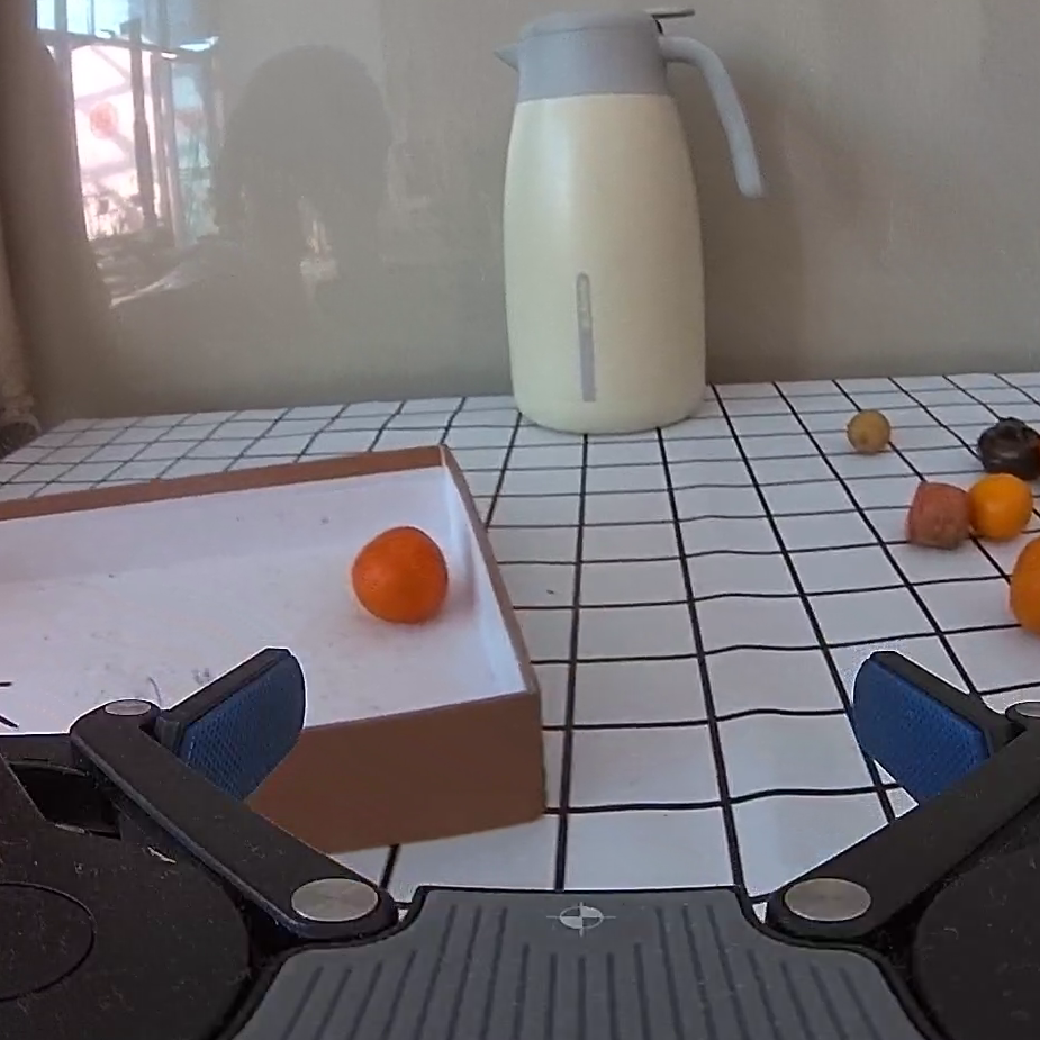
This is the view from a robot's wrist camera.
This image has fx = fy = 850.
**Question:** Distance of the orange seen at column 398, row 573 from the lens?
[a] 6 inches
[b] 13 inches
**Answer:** b

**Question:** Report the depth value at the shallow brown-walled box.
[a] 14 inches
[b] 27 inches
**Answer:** a

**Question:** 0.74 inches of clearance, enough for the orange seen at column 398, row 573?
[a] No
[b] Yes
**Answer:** a

